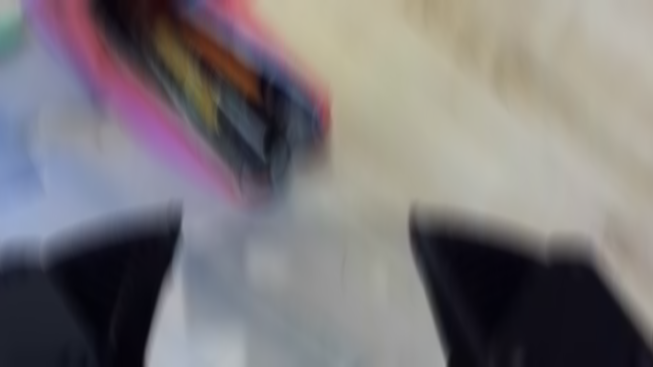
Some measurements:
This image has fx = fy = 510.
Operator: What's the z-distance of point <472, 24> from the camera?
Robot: 39.4 centimeters.
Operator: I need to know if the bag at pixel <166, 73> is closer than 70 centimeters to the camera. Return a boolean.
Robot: True
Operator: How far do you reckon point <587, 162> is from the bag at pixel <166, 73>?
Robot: 31.8 centimeters.
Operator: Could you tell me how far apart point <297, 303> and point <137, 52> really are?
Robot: 20.7 centimeters.
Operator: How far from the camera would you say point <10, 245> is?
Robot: 34.5 centimeters.
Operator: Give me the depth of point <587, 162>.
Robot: 40.5 centimeters.
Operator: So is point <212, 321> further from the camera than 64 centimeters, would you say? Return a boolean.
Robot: False
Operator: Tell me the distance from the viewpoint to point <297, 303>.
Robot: 37.3 centimeters.
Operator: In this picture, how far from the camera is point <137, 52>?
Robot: 32.6 centimeters.
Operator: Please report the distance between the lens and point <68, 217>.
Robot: 35.1 centimeters.
